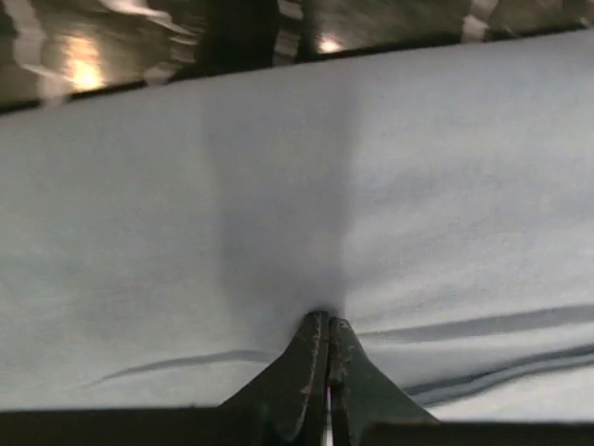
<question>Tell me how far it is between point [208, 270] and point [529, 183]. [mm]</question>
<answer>About 90 millimeters</answer>
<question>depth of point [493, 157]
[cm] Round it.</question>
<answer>About 13 centimeters</answer>
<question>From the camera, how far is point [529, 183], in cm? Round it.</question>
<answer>About 14 centimeters</answer>
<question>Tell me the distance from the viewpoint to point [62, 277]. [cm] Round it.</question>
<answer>About 13 centimeters</answer>
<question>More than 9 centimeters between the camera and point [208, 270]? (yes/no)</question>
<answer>Yes</answer>
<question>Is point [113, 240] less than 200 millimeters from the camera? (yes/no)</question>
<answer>Yes</answer>
